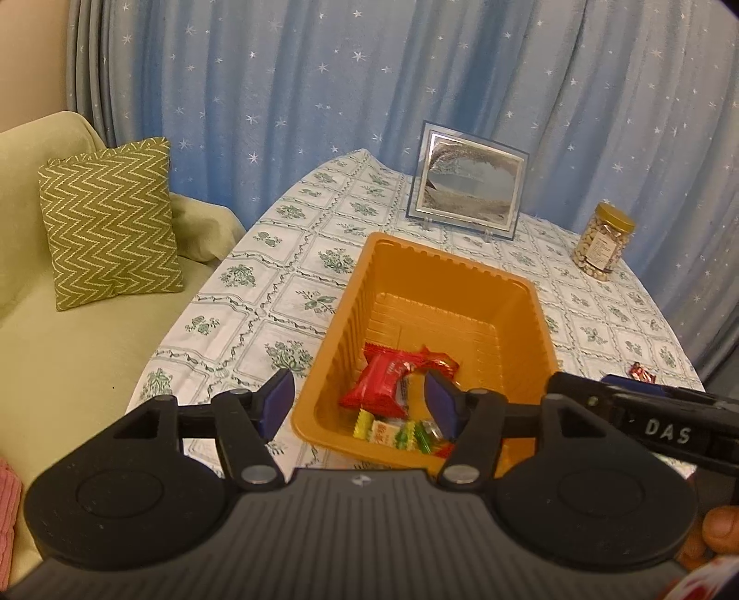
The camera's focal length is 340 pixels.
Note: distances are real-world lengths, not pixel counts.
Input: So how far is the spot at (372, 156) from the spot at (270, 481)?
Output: Roughly 82.8 centimetres.
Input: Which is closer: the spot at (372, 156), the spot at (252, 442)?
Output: That's the spot at (252, 442).
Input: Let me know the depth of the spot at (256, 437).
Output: The depth is 7.3 centimetres.
